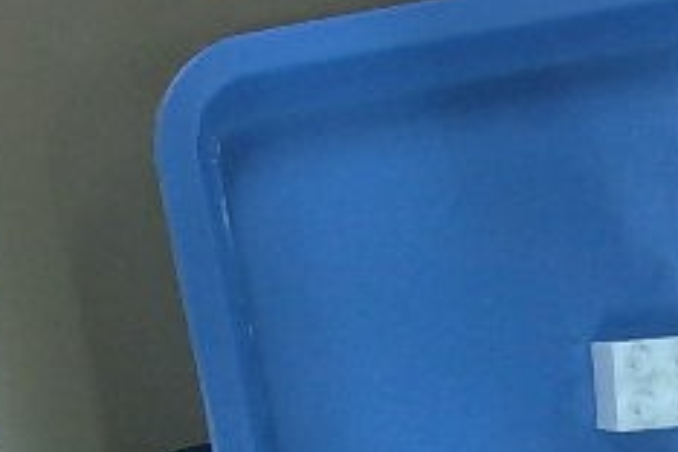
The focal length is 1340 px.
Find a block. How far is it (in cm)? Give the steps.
Position in the image: (647, 381)
Edge pixels: (644, 339), (652, 428)
Span in pixels = sqrt((652 - 644)^2 + (428 - 339)^2) = 89 px
Actual span ≈ 3.2 cm
Distance from the camera = focal length * actual span / span in pixels = 1340 * 3.2 / 89 = 48.2 cm
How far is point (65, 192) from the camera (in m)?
0.48
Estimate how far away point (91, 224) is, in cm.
48.3
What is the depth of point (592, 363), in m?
0.49
